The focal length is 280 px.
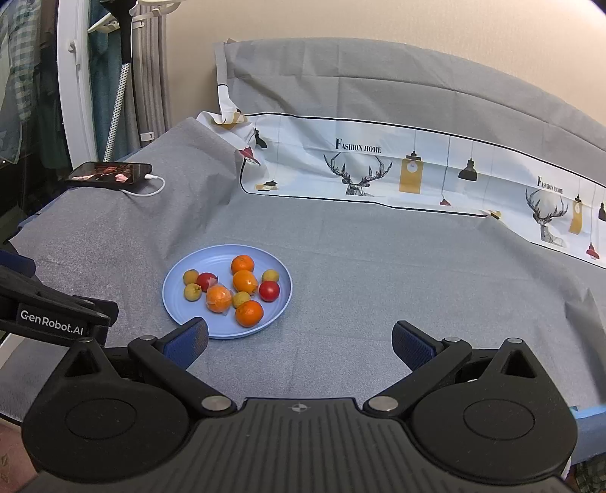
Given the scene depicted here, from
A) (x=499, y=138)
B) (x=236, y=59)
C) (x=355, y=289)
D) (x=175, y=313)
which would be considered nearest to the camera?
(x=175, y=313)

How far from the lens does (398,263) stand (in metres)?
0.52

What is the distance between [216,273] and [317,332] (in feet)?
0.63

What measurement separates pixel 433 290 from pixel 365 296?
5.09 inches

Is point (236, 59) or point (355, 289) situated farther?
point (236, 59)

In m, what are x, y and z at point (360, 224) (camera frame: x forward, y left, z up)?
(0.621, -0.130, 0.067)

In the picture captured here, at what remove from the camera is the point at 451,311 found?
42.4 centimetres

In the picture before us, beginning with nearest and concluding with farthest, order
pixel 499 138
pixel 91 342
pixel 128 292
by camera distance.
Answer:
pixel 91 342, pixel 128 292, pixel 499 138

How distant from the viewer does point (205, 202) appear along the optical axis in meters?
0.54

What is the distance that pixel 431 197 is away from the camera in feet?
2.36

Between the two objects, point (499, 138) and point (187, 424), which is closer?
point (187, 424)

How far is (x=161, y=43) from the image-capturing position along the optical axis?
0.80 meters

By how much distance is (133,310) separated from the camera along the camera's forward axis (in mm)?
334

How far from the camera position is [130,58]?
0.59m

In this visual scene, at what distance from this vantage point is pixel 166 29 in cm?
78.6

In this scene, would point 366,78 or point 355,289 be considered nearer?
point 355,289

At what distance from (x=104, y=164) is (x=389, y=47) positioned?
2.431ft

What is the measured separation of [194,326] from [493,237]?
0.70 metres

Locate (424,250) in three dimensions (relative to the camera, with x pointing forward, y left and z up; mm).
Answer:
(553, -256, 8)

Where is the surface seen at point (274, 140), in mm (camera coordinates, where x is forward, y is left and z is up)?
(748, 76, 318)

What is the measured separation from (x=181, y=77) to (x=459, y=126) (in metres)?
1.02

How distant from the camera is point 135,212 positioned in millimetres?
388

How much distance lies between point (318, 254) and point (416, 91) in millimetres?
519
